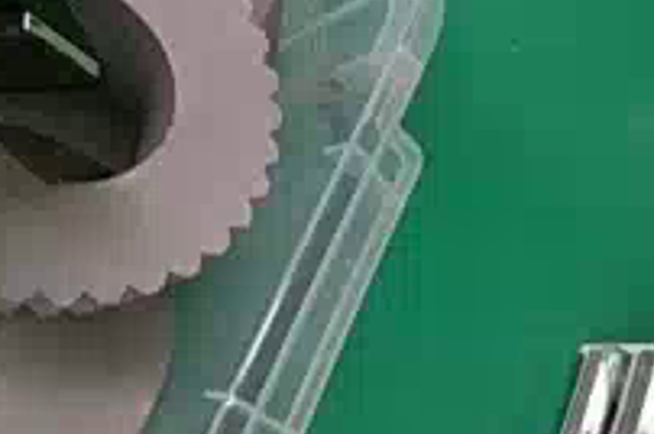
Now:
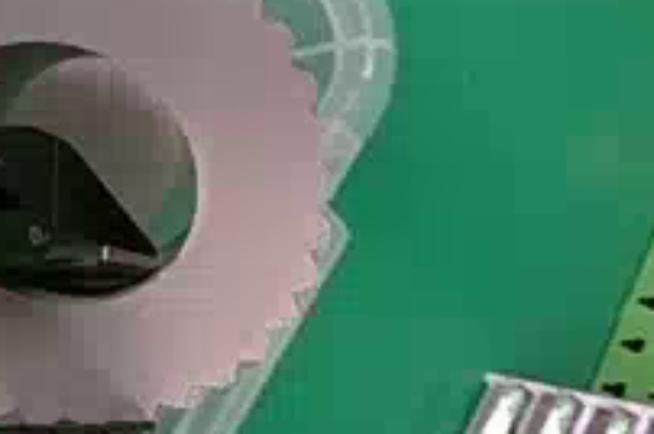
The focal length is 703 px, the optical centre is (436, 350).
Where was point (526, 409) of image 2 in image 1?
[626, 371]
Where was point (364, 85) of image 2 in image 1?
[418, 10]
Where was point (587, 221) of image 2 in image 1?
out of view
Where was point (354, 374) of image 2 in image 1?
[448, 351]
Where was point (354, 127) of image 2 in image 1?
[415, 51]
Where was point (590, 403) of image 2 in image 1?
out of view
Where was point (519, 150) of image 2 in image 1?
[579, 119]
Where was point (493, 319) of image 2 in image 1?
[579, 289]
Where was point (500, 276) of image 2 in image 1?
[579, 246]
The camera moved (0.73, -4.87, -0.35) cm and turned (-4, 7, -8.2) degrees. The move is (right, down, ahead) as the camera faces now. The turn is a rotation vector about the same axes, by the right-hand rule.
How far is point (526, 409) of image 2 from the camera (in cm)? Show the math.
Same point in image 1: (626, 371)
Lens distortion: small
Corrected for the turn = (626, 371) rotated by (4, -7, 8.2) degrees = (535, 342)
Disparity in y = 342 - 409 = -67 px
Pixels from centre = 342 - 350 = -8 px
Depth = (focal length · move down - pixels from centre · move ahead) / disparity = (703 · (-4.87) - (-8) · (-0.35)) / (-67) = (-3423.61 - 2.8) / (-67) = -3426.41 / (-67) = 51.1 cm
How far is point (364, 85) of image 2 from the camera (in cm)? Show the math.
Same point in image 1: (418, 10)
Lens distortion: small
Corrected for the turn = (418, 10) rotated by (4, -7, 8.2) degrees = (384, -60)
Disparity in y = -60 - 85 = -145 px
Pixels from centre = -60 - 350 = -410 px
Depth = (focal length · move down - pixels from centre · move ahead) / disparity = (703 · (-4.87) - (-410) · (-0.35)) / (-145) = (-3423.61 - 143.5) / (-145) = -3567.11 / (-145) = 24.6 cm
